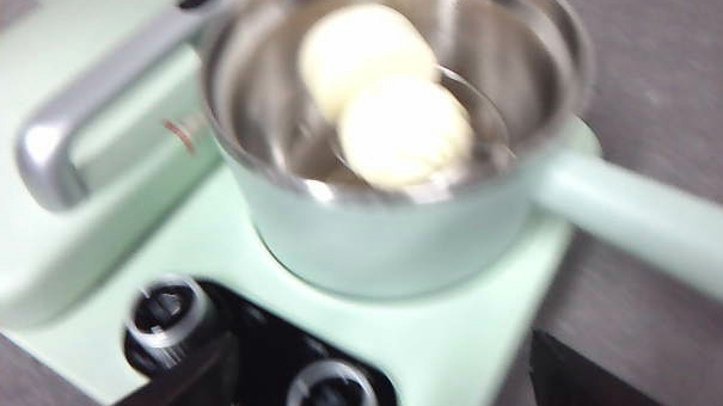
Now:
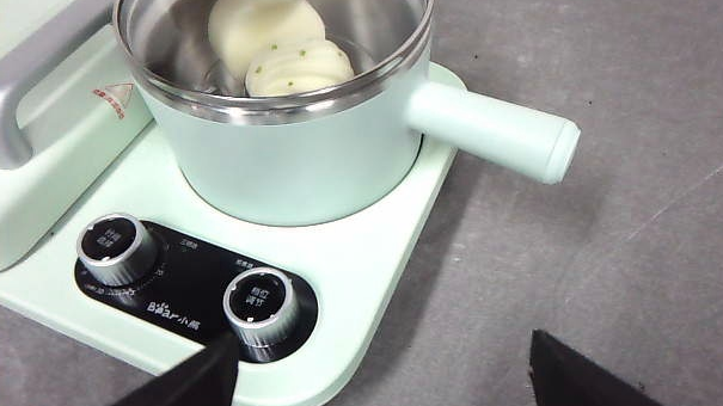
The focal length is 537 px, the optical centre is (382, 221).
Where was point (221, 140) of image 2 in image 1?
[305, 216]
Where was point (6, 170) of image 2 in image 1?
[54, 211]
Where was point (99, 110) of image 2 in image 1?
[167, 146]
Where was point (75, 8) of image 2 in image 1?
[149, 30]
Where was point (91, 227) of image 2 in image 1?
[144, 290]
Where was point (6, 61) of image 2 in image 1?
[66, 88]
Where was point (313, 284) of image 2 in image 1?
[395, 382]
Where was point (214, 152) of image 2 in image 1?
[293, 222]
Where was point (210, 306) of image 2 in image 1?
[274, 400]
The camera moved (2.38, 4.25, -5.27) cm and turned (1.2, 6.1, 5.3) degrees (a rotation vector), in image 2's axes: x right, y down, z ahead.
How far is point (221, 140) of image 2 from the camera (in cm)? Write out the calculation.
Same point in image 1: (305, 216)
Lens distortion: small
Corrected for the turn = (305, 216) rotated by (-1.2, -6.1, -5.3) degrees = (246, 237)
Disparity in y = 237 - 140 = 97 px
Pixels from centre = 237 - 221 = 16 px
Depth = (focal length × move down - pixels from centre × move ahead) / disparity = (537 × 4.25 - 16 × (-5.27)) / 97 = (2282.25 - (-84.32)) / 97 = 2366.57 / 97 = 24.4 cm
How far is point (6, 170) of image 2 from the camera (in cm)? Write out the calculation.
Same point in image 1: (54, 211)
Lens distortion: small
Corrected for the turn = (54, 211) rotated by (-1.2, -6.1, -5.3) degrees = (-29, 257)
Disparity in y = 257 - 170 = 87 px
Pixels from centre = 257 - 221 = 36 px
Depth = (focal length × move down - pixels from centre × move ahead) / disparity = (537 × 4.25 - 36 × (-5.27)) / 87 = (2282.25 - (-189.72)) / 87 = 2471.97 / 87 = 28.4 cm
